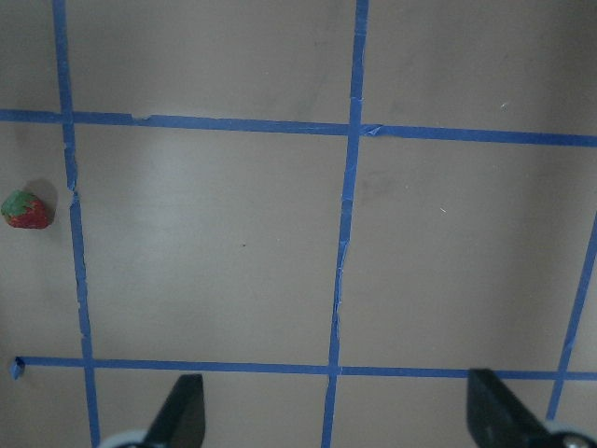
Operator: How far does the strawberry at <23, 210> sit to either side of the jaws? I need it in cm.
Robot: 24.2 cm left
Operator: What's the camera depth reading for the strawberry at <23, 210>? I need it in cm.
Robot: Approximately 35.6 cm
Operator: Looking through the gripper camera, what's the vertical distance between the gripper's aim line and the strawberry at <23, 210>? I need it in cm.
Robot: 4.9 cm up
